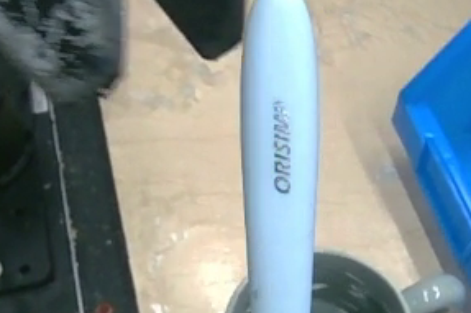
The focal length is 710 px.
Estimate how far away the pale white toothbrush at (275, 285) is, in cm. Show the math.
True span ≈ 1.2 cm
Edge pixels: (250, 285), (310, 285)
Span in pixels = 310 − 250 = 60 px
Distance from the camera = focal length × true span / span in pixels = 710 × 1.2 / 60 = 14.2 cm
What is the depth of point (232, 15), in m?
0.198
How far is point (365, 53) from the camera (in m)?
0.541
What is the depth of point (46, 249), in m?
0.436
